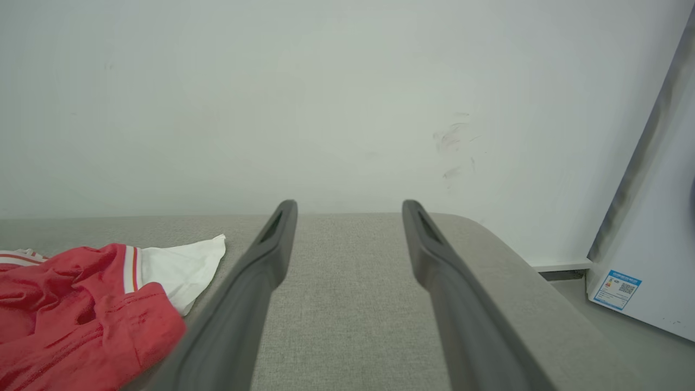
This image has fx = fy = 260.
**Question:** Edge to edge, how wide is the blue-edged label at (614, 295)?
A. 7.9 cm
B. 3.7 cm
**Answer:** A

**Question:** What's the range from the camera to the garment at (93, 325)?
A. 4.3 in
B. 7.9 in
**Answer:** B

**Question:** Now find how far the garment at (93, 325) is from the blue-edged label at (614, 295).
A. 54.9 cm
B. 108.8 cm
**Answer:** B

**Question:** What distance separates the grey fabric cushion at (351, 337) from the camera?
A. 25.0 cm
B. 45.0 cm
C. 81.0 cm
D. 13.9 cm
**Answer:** A

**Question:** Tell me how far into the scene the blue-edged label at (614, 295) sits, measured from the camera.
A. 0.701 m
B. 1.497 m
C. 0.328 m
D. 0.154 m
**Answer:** A

